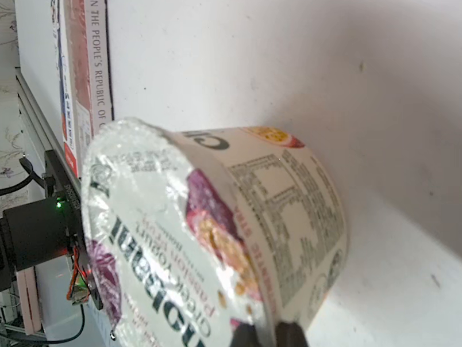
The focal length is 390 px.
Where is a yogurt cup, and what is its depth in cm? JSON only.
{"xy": [212, 213], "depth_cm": 8.7}
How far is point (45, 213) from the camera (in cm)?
41.7
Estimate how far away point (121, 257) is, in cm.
12.1
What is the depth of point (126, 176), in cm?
11.2
